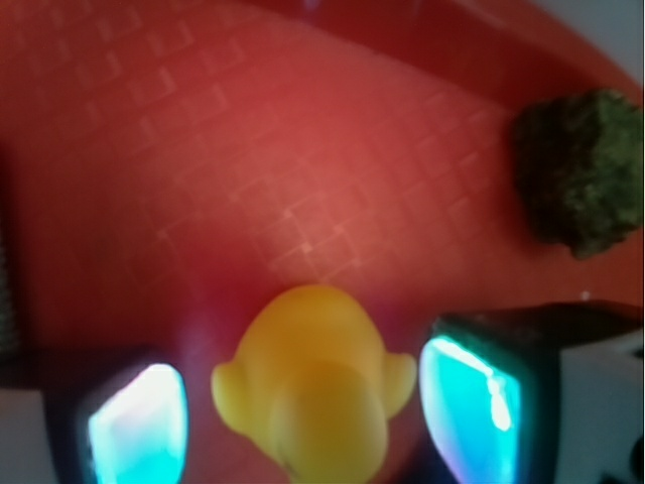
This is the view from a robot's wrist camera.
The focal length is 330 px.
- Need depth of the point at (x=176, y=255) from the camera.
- Maybe 63 mm.
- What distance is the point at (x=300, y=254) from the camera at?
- Looks like 67 mm.
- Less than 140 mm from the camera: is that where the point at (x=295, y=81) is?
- yes
